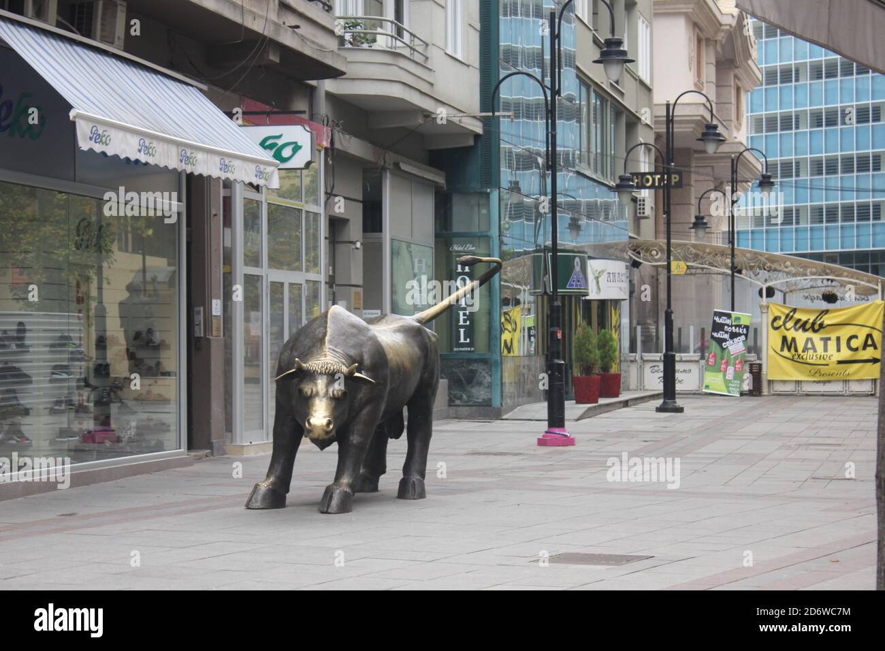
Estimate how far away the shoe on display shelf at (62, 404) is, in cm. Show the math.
Edges: (48, 408), (76, 405)
Physical span ≈ 31.0 cm
Apparent span = √((76 − 48)² + (408 − 405)²) = 28 px
Focal length ≈ 1280 px
Depth = focal length × physical span ÷ apparent span = 1280 × 31.0 ÷ 28 = 1417.1 cm
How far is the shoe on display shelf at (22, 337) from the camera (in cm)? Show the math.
Edges: (19, 321), (22, 349)
Physical span ≈ 29.5 cm
Apparent span = √((22 − 19)² + (349 − 321)²) = 28 px
Depth = focal length × physical span ÷ apparent span = 1280 × 29.5 ÷ 28 = 1348.6 cm
